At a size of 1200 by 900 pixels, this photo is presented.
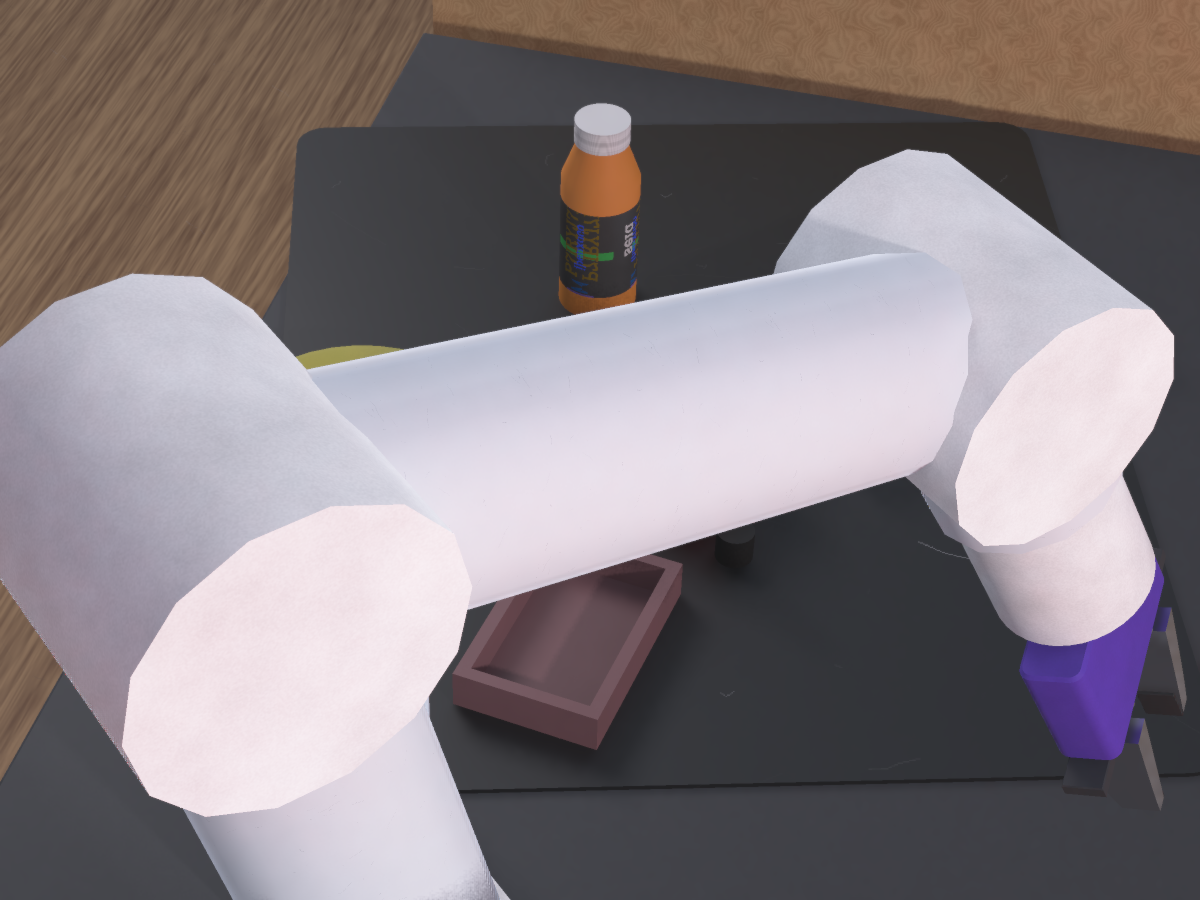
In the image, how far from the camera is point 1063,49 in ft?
5.063

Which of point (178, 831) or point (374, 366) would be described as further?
point (178, 831)

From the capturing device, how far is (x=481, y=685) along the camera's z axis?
113.3cm

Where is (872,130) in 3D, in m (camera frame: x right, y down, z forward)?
(0.167, -0.196, 1.511)

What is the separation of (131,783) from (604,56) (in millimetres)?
694

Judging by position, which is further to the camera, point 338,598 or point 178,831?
point 178,831

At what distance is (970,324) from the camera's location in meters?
0.769

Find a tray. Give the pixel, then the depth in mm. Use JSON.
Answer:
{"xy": [569, 649], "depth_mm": 1173}

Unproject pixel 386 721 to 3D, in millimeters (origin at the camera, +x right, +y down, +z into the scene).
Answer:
(-53, 67, 611)

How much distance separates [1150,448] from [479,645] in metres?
0.389

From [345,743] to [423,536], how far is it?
0.063 metres

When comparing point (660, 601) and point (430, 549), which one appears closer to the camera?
point (430, 549)

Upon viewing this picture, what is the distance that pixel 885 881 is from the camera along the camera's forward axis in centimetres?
108.1

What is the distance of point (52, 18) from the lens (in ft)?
10.428

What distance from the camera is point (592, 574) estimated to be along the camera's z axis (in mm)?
1212

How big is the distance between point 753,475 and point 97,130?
2.414 m

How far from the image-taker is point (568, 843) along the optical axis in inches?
43.01

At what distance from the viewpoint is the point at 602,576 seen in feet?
3.972
